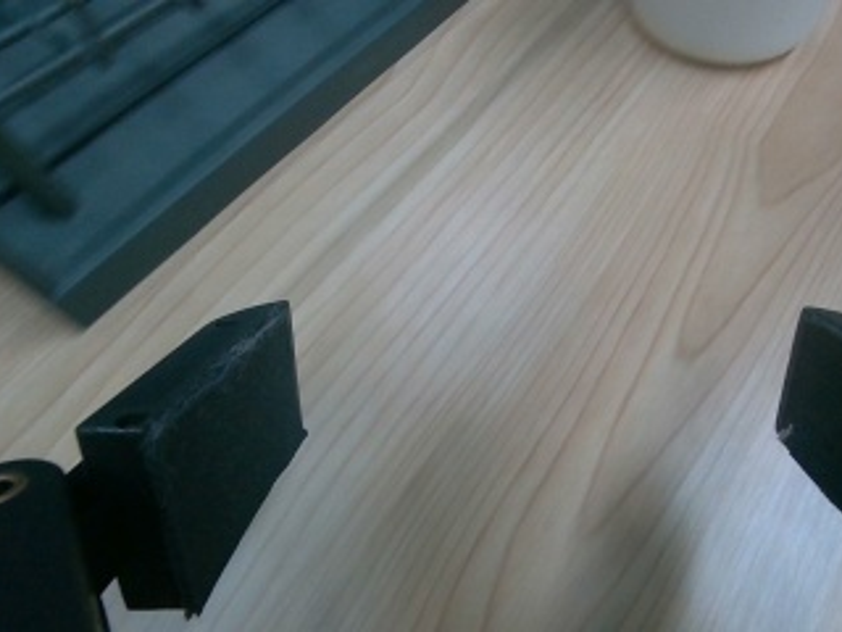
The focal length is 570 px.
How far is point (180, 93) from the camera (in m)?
0.162
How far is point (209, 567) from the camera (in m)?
0.069
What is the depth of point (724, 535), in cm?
12.0
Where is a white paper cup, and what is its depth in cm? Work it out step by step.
Position in the image: (724, 32)
Opposite edges: (648, 32), (809, 32)
Apparent size = 809 - 648 = 161 px
True size: about 5.2 cm
Depth = focal length * true size / apparent size = 570 * 5.2 / 161 = 18.4 cm
